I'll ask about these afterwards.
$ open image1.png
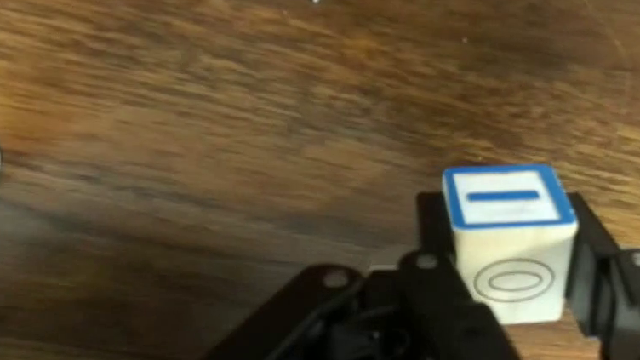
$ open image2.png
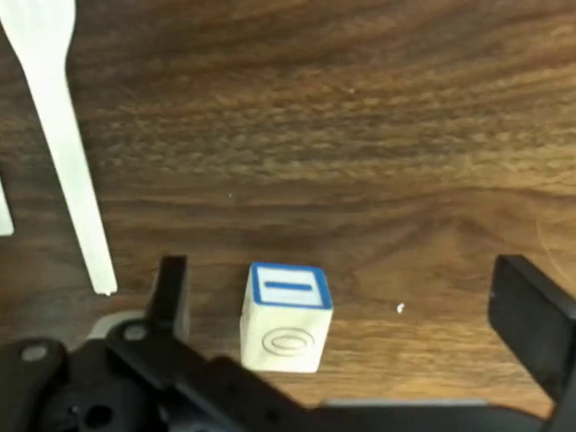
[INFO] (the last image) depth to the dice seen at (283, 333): 21.0 cm
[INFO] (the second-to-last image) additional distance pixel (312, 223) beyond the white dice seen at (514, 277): 5.8 cm
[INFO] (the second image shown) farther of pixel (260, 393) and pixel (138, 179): pixel (138, 179)
